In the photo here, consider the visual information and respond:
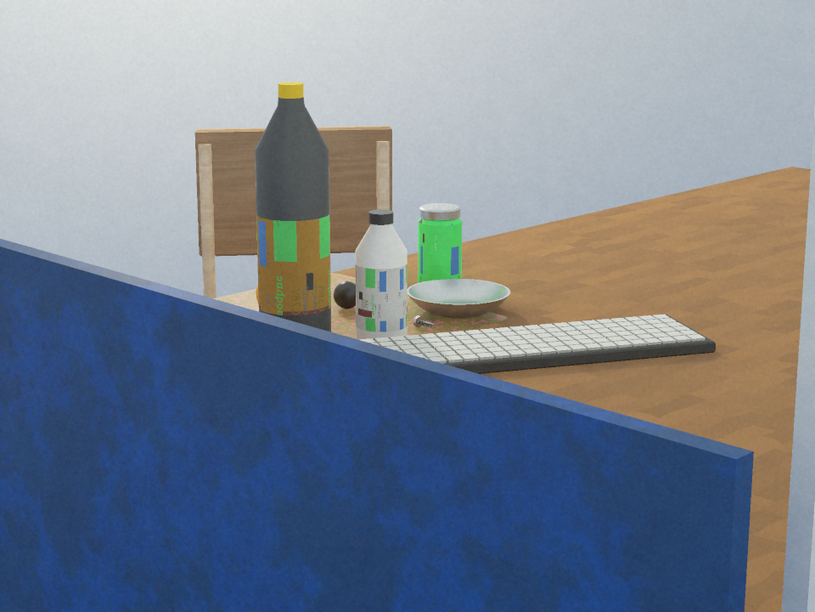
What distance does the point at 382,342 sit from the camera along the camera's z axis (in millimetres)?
1875

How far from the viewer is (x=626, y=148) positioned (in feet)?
16.17

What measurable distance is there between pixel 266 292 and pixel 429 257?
0.32 m

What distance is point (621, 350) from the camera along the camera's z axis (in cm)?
185.9

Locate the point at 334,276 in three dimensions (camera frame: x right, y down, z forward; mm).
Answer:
(-103, -41, 2260)

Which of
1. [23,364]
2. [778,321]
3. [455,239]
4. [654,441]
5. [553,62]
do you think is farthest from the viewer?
[553,62]

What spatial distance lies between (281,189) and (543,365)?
0.37 m

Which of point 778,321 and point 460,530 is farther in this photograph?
point 778,321

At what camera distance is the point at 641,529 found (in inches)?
42.41

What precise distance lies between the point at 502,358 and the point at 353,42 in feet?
10.04

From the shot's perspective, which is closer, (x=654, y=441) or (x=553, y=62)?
(x=654, y=441)

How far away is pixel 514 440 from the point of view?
3.758 ft

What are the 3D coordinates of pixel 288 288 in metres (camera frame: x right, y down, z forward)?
(-0.142, -0.021, 1.898)

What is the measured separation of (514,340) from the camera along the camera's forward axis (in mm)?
1889

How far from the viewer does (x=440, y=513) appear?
1215mm

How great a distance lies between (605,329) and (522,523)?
2.634 ft

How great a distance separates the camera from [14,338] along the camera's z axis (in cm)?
161.3

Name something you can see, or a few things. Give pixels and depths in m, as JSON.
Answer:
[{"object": "ball", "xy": [345, 295], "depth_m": 2.070}]
